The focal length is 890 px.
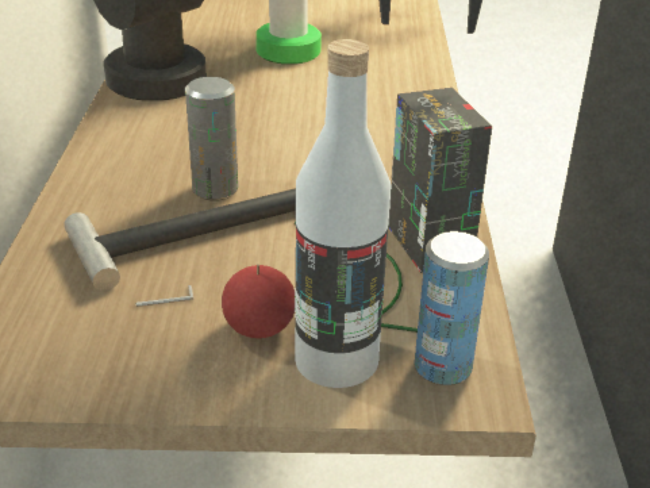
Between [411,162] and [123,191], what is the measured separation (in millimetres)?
354

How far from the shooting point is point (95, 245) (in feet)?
3.00

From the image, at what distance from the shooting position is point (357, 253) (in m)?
0.71

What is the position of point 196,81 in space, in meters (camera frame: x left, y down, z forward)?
(0.140, -0.178, 0.986)

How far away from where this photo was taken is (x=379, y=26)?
4.947ft

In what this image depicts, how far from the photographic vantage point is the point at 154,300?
87.8 cm

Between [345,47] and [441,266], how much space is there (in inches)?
7.62

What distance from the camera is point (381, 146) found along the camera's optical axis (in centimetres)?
115.5

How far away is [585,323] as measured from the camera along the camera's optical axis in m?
1.84

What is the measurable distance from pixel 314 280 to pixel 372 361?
10.9 centimetres

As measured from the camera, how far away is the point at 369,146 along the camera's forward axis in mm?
682

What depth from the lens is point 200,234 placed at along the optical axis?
38.20 inches

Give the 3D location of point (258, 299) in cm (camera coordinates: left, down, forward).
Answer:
(5.8, 4.9, 80.0)
